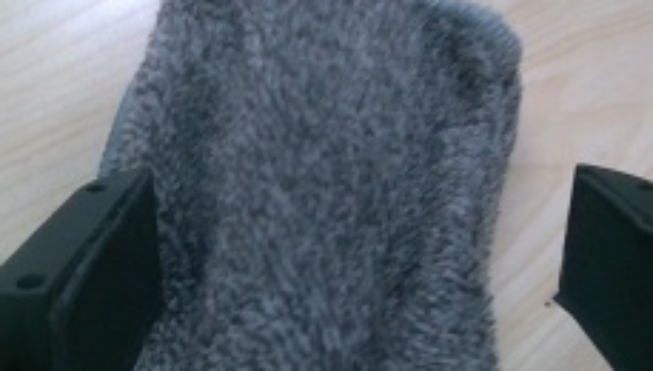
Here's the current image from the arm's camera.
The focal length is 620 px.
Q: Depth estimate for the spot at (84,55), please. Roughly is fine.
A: ~18 cm
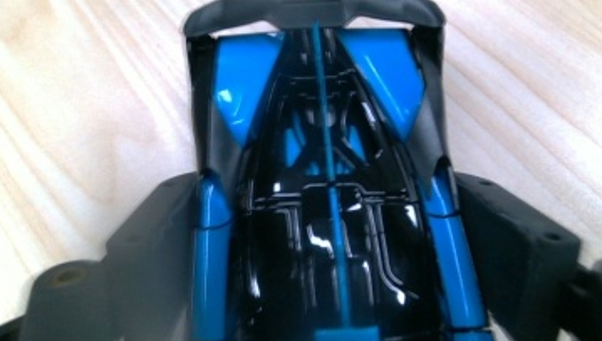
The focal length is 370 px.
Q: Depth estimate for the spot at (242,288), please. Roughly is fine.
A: ~7 cm
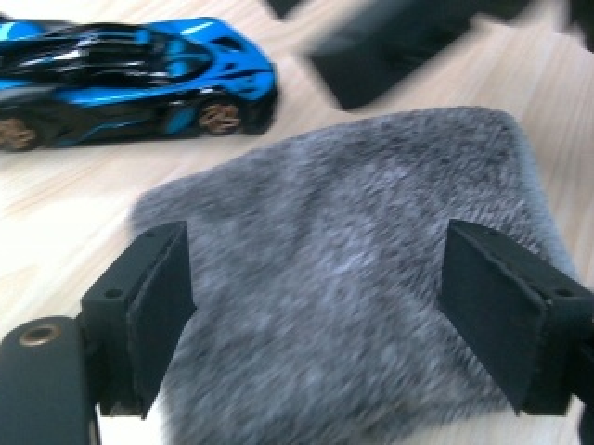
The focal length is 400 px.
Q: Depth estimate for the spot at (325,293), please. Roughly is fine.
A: ~14 cm
